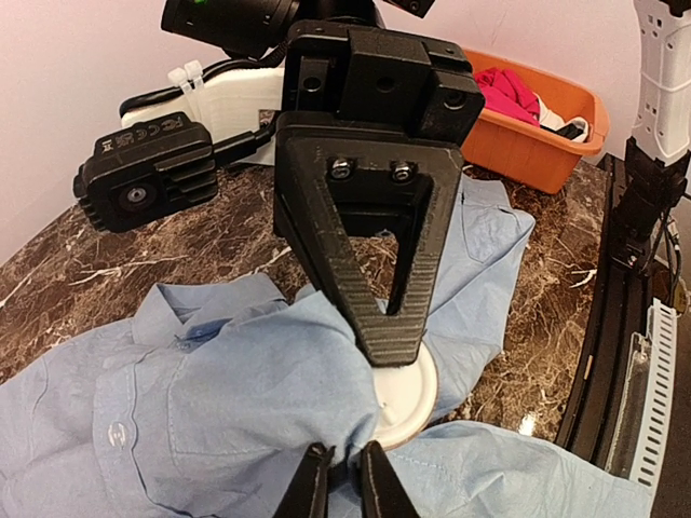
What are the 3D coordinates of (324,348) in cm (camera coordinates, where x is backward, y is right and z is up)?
(-9.7, -0.3, -2.3)

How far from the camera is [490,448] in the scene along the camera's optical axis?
0.22m

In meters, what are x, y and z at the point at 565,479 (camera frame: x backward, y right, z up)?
(-0.207, 0.171, -0.164)

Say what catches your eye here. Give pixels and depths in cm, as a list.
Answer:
- brooch [416, 401]: 10.1 cm

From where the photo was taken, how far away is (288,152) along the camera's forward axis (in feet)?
0.38

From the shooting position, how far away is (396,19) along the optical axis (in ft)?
2.09

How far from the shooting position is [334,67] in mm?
112

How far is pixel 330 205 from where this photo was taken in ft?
0.37

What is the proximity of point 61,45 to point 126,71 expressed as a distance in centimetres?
13.4

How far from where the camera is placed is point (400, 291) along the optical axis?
0.373 feet

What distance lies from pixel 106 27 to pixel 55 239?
0.34 m

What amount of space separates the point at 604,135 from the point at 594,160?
20.9 centimetres

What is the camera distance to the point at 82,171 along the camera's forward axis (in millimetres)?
106

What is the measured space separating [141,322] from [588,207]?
582 mm

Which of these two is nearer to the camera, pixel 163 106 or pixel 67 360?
pixel 163 106

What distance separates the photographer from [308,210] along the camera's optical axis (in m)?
0.11

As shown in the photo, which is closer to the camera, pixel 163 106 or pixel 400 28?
pixel 163 106

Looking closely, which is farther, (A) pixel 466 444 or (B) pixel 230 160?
(A) pixel 466 444
